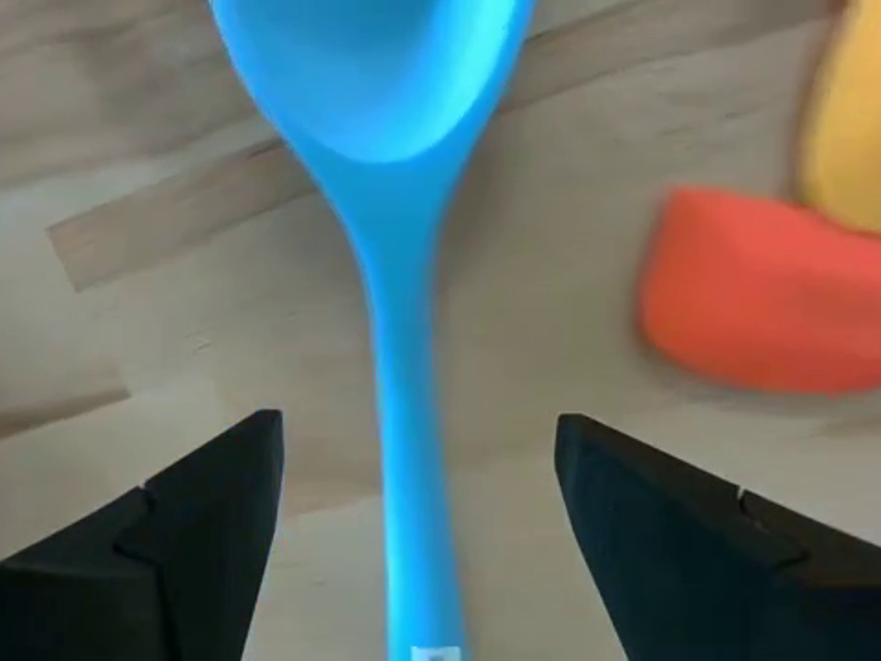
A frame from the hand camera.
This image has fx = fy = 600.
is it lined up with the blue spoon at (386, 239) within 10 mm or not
nope
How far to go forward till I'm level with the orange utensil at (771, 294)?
Still 27 mm.
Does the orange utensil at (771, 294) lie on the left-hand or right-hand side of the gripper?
Right, no doubt.
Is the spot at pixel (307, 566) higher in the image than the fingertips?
Nope.
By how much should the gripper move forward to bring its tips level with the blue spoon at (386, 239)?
20 mm in the pointing direction.
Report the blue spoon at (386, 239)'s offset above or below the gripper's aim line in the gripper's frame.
It's 33 mm up in the gripper's frame.
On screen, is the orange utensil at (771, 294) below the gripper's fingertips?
Nope.
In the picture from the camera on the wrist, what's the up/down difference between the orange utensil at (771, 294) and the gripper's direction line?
Offset is 20 mm up.
